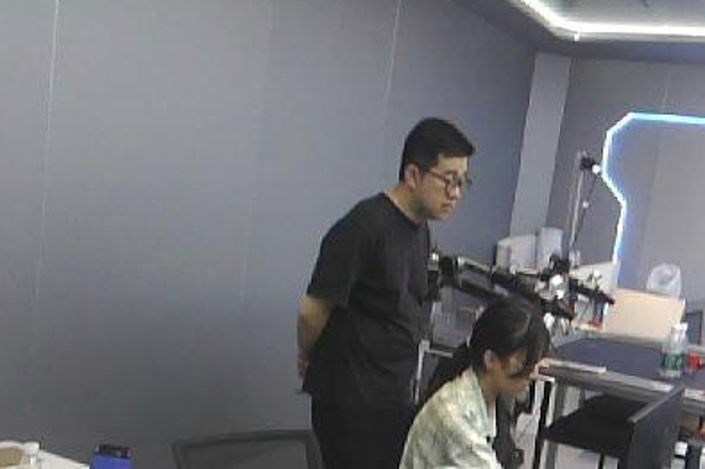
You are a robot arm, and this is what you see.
Edge to edge, the T-shirt at (371, 271) spans 1 ft.
